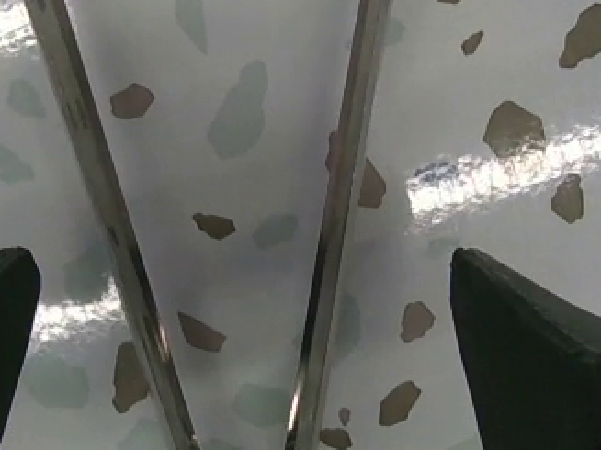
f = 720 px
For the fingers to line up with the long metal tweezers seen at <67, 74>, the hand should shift 4.1 centimeters to the left.
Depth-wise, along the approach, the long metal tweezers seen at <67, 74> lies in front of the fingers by 4.2 centimeters.
